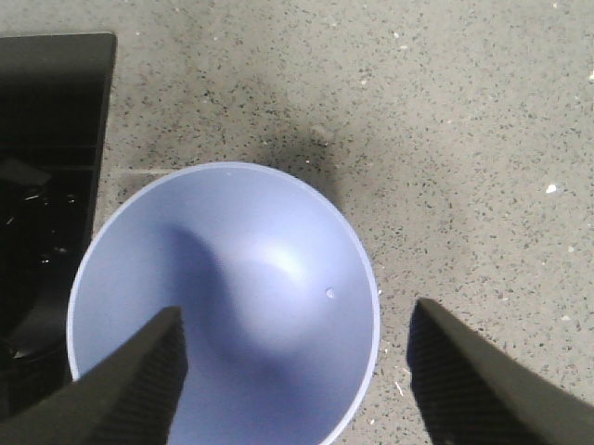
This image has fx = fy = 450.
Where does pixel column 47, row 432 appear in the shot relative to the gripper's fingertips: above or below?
below
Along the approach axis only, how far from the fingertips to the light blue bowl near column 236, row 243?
~0.156 m
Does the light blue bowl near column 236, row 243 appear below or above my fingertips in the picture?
above
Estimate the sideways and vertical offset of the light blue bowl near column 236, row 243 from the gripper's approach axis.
0.038 m left / 0.044 m down
